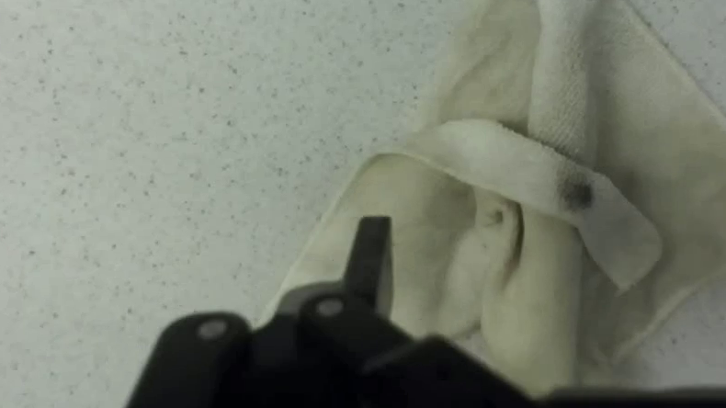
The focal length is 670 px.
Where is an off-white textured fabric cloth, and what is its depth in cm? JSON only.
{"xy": [577, 190], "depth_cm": 29.2}
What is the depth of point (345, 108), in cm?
29.9
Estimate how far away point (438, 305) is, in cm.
32.7
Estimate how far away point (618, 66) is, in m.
0.296
